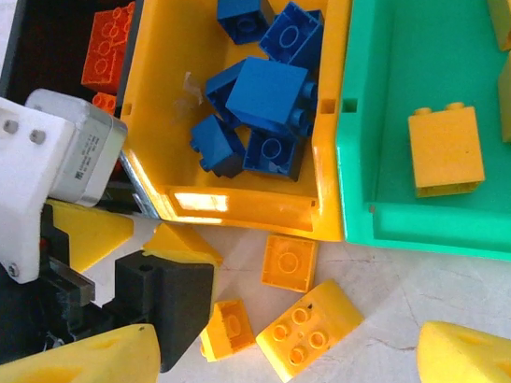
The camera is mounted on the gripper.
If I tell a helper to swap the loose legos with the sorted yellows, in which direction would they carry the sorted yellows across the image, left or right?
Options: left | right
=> left
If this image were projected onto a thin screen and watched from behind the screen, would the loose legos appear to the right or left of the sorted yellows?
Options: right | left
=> right
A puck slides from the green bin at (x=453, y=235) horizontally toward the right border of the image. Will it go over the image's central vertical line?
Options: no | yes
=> no
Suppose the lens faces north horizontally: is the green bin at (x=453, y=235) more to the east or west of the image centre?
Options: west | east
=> east
